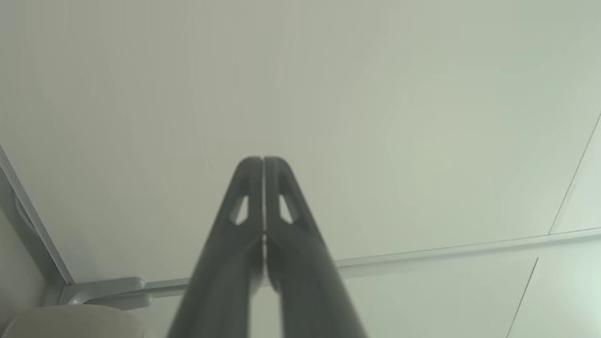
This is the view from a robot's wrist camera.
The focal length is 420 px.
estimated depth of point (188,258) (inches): 37.4
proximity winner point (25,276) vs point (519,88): point (519,88)
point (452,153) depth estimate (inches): 31.1
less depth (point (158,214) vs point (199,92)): point (199,92)
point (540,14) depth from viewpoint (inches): 24.1
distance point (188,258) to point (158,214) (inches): 6.0
